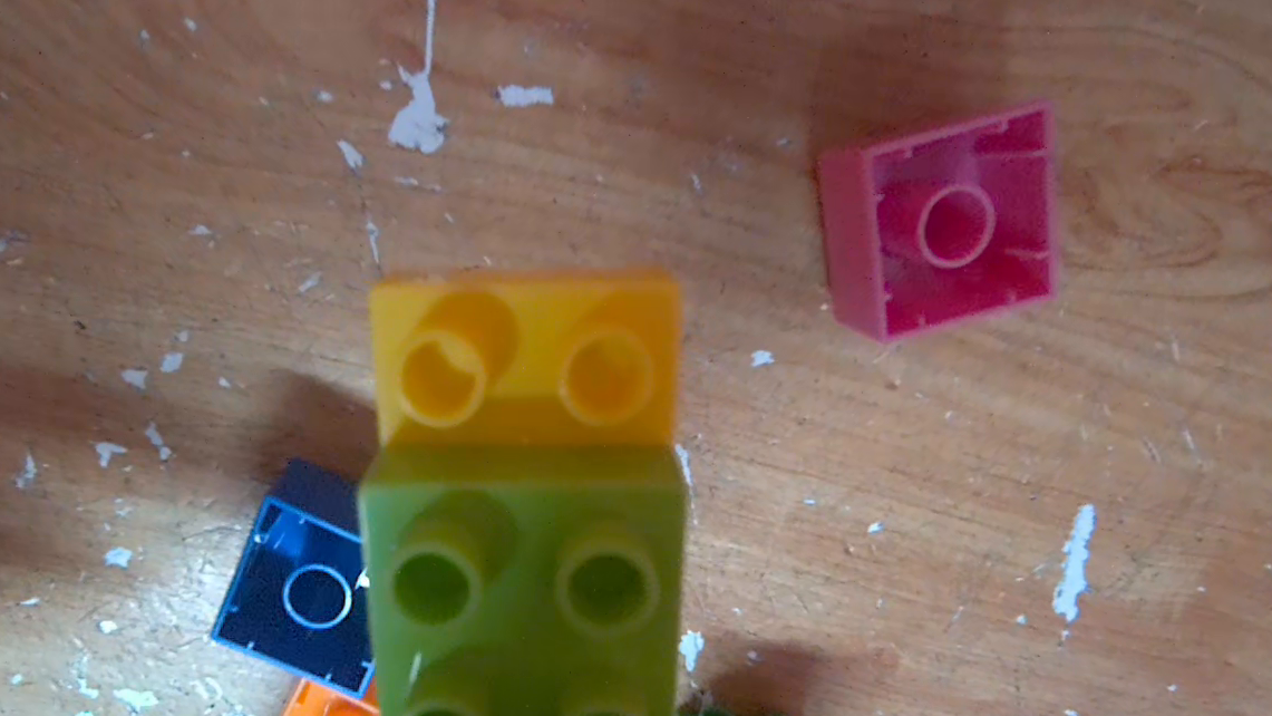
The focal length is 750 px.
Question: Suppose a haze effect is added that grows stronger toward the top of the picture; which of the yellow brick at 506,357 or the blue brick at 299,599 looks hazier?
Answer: the yellow brick

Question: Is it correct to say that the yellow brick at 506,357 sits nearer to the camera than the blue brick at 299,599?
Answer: yes

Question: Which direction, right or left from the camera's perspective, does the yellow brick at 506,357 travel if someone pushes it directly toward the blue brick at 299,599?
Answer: left

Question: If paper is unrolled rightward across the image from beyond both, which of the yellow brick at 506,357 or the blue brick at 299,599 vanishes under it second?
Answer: the yellow brick

